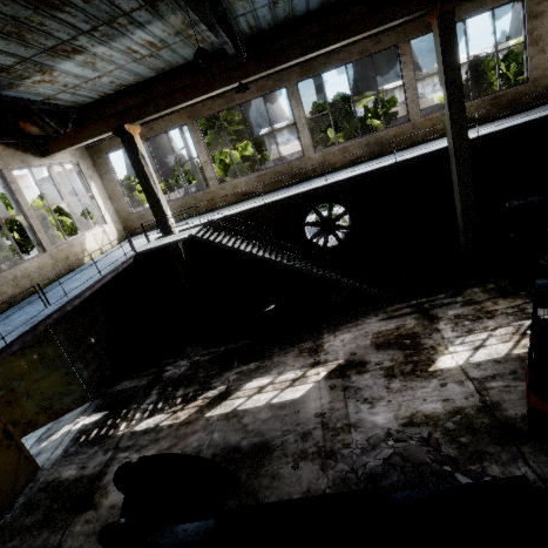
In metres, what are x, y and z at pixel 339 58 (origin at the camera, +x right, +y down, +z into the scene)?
(2.35, -7.72, 14.08)

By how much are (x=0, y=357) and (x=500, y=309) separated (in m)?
11.7

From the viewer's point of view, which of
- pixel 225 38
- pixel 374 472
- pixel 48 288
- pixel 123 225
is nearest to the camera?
pixel 374 472

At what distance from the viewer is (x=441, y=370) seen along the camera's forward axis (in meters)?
8.65

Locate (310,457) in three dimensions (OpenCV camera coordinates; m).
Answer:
(0.73, 3.70, 7.38)

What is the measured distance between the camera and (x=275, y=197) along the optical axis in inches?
552

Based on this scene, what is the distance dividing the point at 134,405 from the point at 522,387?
33.4 feet

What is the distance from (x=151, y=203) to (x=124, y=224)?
168 inches

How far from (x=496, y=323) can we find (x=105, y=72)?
45.7ft

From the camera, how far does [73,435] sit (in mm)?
10683

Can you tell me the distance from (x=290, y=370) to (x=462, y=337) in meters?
4.57

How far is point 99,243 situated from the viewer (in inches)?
579

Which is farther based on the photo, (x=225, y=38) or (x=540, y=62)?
(x=540, y=62)

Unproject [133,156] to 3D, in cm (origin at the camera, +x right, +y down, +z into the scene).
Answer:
(-470, -389, 1268)

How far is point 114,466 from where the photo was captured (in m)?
8.86

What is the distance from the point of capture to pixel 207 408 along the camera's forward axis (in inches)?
392

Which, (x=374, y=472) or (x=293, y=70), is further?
(x=293, y=70)

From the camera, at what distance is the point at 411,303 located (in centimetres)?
1201

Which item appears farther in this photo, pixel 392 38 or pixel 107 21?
pixel 392 38

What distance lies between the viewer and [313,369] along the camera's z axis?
1022 centimetres

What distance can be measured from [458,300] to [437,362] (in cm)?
309

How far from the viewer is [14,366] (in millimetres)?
11089

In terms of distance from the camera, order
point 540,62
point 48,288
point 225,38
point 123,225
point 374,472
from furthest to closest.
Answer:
point 123,225, point 540,62, point 48,288, point 225,38, point 374,472
